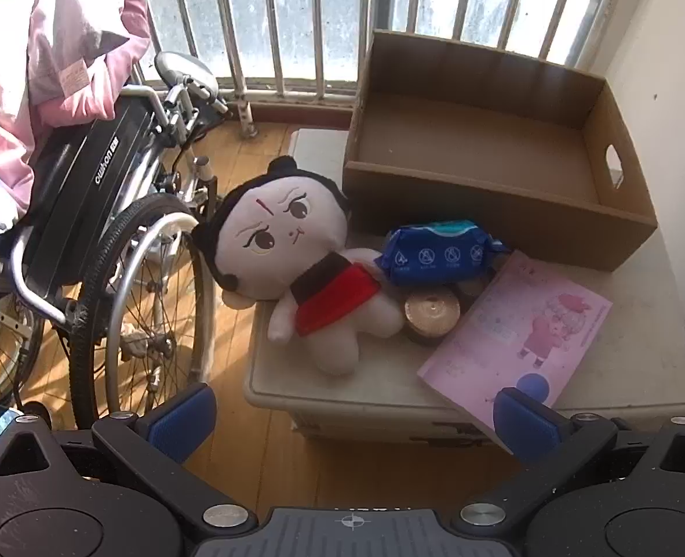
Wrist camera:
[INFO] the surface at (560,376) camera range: 392 mm
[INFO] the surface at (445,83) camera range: 583 mm
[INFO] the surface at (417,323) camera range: 402 mm
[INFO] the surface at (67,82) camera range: 350 mm
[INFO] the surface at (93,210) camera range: 525 mm
